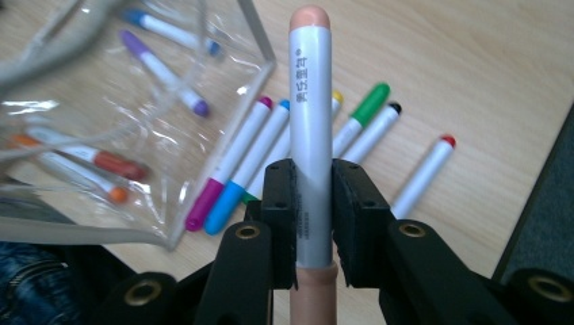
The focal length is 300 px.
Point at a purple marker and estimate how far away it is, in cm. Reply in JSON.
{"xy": [230, 160], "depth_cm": 25.6}
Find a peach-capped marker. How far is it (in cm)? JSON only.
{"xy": [56, 163], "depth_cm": 26.7}
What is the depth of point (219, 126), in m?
0.278
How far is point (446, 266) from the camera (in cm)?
5.9
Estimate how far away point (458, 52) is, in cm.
28.2
